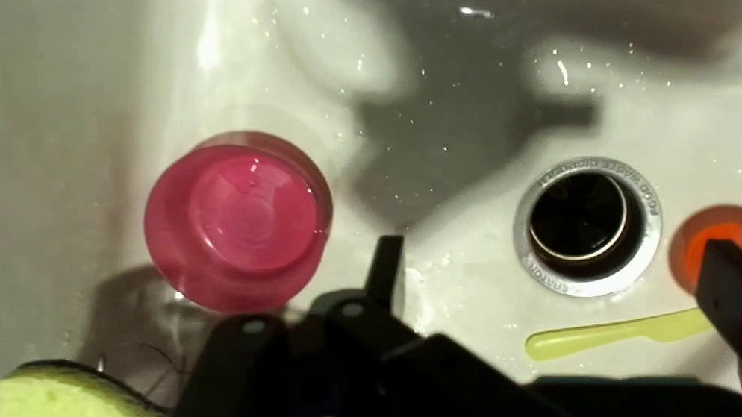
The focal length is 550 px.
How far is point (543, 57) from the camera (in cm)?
38.9
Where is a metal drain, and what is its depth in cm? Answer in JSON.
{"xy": [587, 229], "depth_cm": 43.4}
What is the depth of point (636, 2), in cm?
37.7
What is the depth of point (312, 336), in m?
0.11
